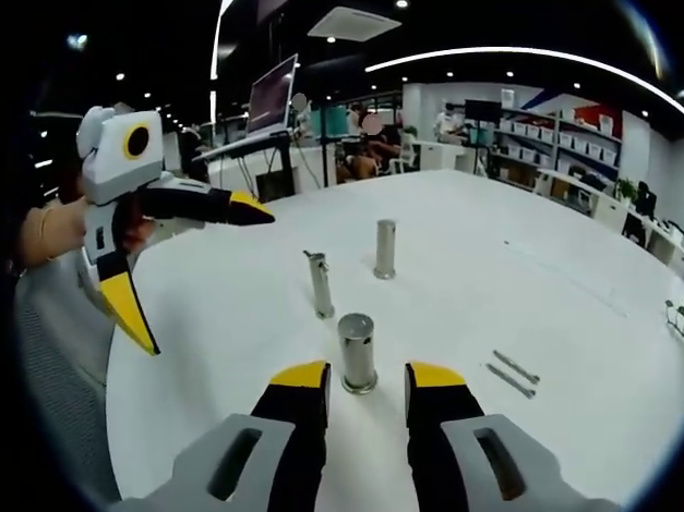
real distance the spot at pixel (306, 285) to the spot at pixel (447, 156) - 344.4 centimetres
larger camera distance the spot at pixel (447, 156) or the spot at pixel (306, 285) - The spot at pixel (447, 156)
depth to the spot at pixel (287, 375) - 9.1 centimetres
